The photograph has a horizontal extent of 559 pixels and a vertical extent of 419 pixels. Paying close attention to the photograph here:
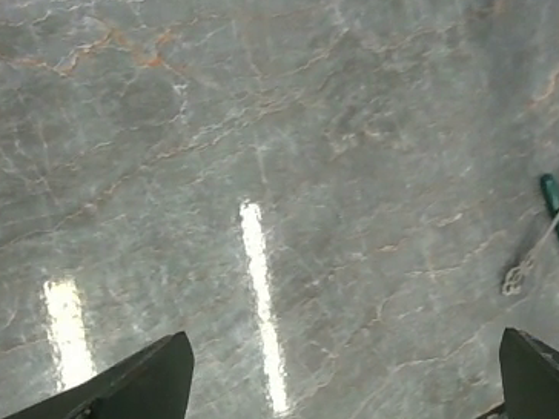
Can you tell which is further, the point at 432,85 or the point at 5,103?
the point at 432,85

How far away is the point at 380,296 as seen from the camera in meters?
0.441

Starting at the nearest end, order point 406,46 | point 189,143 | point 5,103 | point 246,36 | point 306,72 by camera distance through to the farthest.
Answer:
point 5,103, point 189,143, point 246,36, point 306,72, point 406,46

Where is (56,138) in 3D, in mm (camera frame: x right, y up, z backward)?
(-110, 34, -318)

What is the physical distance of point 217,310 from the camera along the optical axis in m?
0.361

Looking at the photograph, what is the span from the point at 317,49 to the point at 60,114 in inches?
7.15

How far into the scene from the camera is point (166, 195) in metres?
0.350

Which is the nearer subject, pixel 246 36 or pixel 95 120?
pixel 95 120

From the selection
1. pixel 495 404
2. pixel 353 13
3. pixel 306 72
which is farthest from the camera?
pixel 495 404

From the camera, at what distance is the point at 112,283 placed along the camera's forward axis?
0.327 meters

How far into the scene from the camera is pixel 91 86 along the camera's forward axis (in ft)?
1.087

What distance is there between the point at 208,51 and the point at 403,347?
0.834 feet

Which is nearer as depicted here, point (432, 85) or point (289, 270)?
point (289, 270)

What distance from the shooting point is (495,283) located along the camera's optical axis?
0.530 m

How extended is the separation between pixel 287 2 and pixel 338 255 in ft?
0.564

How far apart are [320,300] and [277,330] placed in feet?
0.131

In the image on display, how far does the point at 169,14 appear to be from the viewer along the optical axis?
0.361 meters

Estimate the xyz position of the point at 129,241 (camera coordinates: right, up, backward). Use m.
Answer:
(-0.079, -0.018, -0.334)

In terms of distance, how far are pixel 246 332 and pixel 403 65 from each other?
24.5 centimetres

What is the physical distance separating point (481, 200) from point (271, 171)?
229 mm

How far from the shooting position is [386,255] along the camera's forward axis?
1.474ft

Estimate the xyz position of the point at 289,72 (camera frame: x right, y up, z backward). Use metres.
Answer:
(0.008, 0.089, -0.408)

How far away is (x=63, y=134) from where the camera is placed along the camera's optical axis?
12.61 inches
